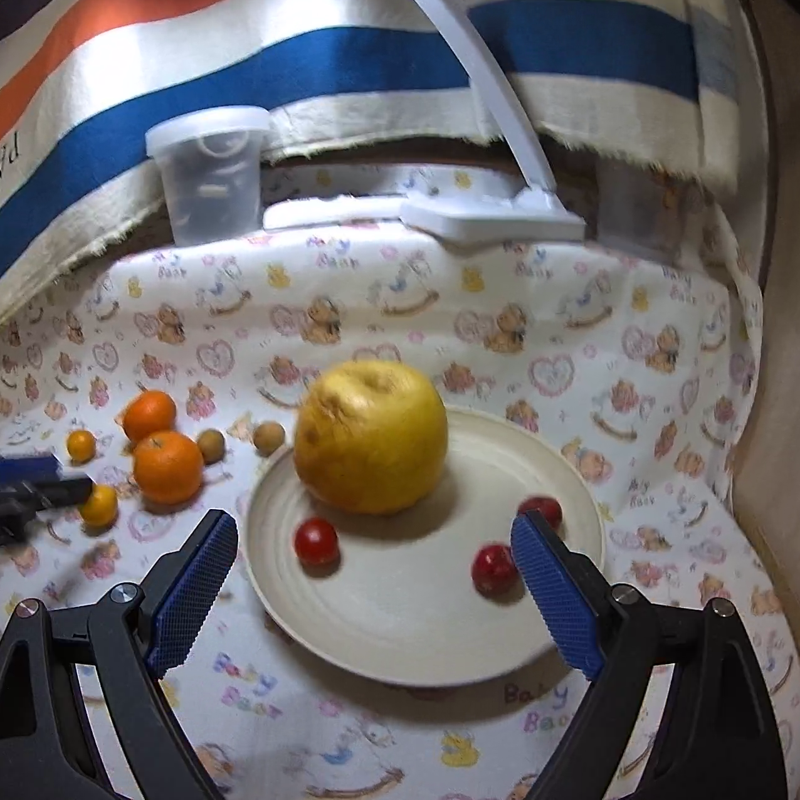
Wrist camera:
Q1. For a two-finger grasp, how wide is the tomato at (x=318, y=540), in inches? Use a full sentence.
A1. The tomato at (x=318, y=540) is approximately 0.9 inches in width.

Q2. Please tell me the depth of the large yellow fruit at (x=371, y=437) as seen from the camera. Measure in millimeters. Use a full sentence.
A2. From the lens, the large yellow fruit at (x=371, y=437) is about 182 millimeters away.

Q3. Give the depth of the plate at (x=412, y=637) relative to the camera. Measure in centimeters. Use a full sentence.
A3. The camera is separated from the plate at (x=412, y=637) by 15.3 centimeters.

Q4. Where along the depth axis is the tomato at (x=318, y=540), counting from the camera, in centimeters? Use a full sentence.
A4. Along the camera's viewing axis, the tomato at (x=318, y=540) is 18.2 centimeters out.

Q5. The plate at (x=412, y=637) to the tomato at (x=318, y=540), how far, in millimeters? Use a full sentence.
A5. The actual distance between the plate at (x=412, y=637) and the tomato at (x=318, y=540) is close to 66 millimeters.

